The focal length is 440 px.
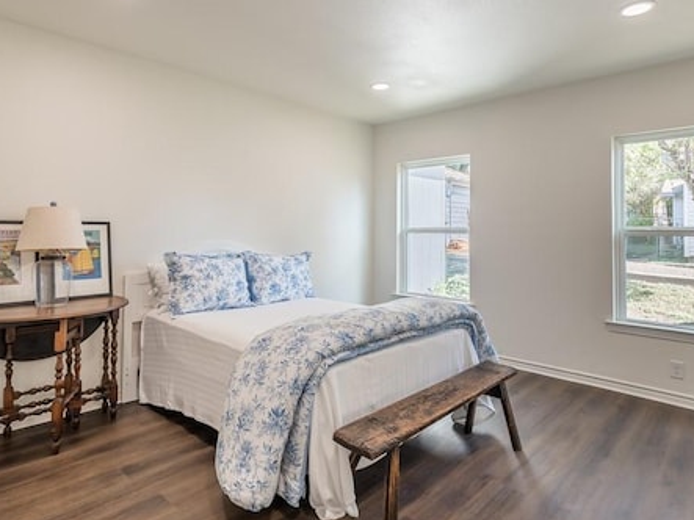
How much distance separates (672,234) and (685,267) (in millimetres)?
246

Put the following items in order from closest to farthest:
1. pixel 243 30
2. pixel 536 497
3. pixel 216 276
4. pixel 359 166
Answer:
1. pixel 536 497
2. pixel 243 30
3. pixel 216 276
4. pixel 359 166

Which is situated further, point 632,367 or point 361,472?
point 632,367

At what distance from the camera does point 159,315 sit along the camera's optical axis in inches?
115

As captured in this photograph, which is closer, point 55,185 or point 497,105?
point 55,185

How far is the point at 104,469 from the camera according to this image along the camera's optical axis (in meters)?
2.24

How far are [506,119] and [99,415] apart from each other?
155 inches

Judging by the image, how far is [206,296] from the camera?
9.73ft

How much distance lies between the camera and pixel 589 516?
1986mm

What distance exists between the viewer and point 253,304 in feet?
10.6

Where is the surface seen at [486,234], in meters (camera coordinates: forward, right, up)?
(4.17, 1.29, 0.26)

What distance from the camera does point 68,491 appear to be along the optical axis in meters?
2.05

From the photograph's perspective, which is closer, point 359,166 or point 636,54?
point 636,54

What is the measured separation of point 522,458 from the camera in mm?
2461

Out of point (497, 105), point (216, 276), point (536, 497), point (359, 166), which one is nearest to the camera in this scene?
point (536, 497)

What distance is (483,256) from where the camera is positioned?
4.20m

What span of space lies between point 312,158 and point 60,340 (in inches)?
107

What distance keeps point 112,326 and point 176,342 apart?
0.44 m

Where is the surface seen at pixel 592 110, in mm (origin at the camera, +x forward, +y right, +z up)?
(3485, 1931, 1189)

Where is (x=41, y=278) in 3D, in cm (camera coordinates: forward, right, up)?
(251, -177, -10)

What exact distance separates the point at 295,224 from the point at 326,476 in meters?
2.65

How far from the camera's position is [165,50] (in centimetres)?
289

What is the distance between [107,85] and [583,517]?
3.59 meters
